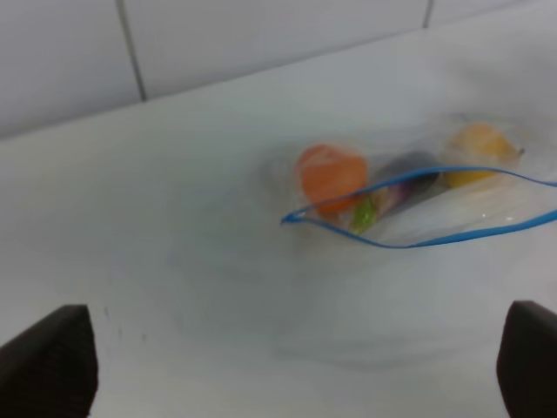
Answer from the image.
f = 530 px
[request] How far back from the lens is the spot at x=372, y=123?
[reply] 65.6 cm.
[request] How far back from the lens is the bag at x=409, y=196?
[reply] 57.6 cm.
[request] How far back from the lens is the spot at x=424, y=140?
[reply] 63.4 cm.
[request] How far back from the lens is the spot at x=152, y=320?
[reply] 47.5 cm.
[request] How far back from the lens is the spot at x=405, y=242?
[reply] 53.7 cm.
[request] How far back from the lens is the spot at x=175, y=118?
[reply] 67.1 cm.
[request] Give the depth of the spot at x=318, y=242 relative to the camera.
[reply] 53.4 cm.
